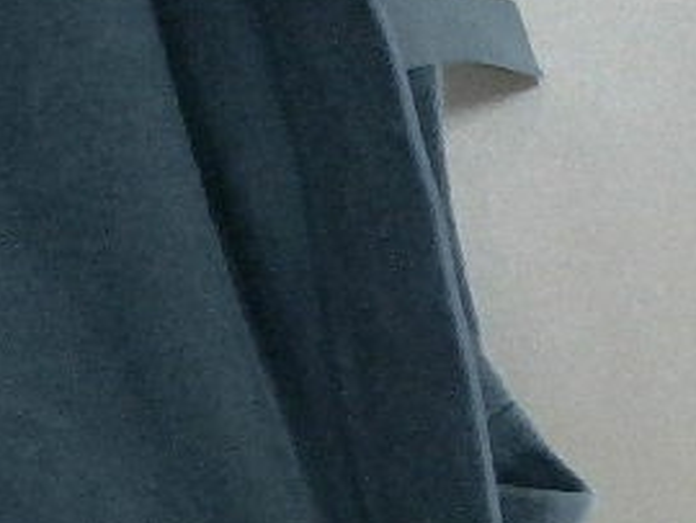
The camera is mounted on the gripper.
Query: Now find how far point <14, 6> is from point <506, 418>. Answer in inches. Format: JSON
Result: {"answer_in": 3.8}
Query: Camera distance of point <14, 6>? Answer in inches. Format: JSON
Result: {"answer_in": 6.7}
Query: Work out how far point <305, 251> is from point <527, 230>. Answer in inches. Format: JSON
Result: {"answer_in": 2.2}
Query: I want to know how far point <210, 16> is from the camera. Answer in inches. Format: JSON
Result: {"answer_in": 7.2}
